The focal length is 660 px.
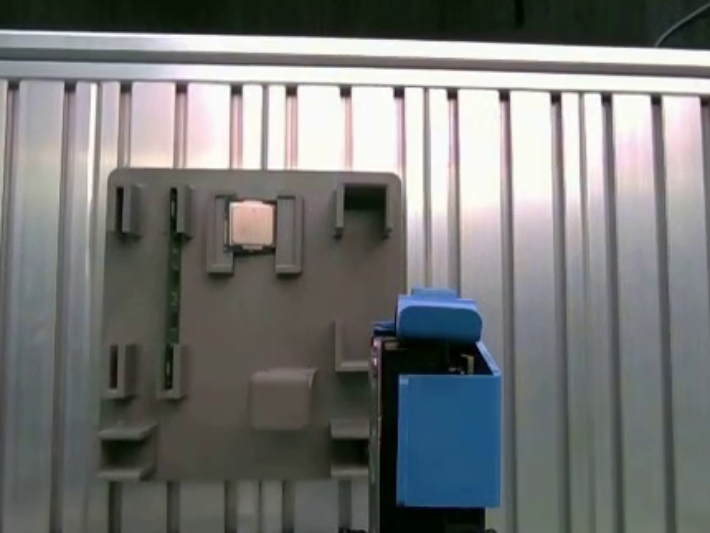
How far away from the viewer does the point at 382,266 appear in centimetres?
46.4

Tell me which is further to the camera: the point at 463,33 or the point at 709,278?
the point at 463,33

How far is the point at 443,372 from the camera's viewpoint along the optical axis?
0.419 feet

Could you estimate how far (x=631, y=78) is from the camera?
0.49 m

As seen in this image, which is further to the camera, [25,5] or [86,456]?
[25,5]

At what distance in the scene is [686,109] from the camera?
0.49 meters

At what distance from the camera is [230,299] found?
17.99 inches

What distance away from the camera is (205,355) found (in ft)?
1.48

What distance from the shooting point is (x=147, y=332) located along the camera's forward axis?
0.45 metres

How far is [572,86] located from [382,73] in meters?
0.14

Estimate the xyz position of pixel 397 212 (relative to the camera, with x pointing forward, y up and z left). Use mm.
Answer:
(468, 39, -31)

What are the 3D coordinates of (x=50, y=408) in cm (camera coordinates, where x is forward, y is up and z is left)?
(45.5, -9.8, 21.0)

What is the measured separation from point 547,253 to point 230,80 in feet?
0.87

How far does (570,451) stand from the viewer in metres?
0.46

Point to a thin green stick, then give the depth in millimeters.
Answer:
(170, 297), 452 millimeters

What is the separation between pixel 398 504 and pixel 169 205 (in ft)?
1.23

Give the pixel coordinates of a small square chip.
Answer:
(246, 223)

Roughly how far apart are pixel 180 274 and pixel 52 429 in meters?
0.14

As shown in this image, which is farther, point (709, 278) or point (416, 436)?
point (709, 278)
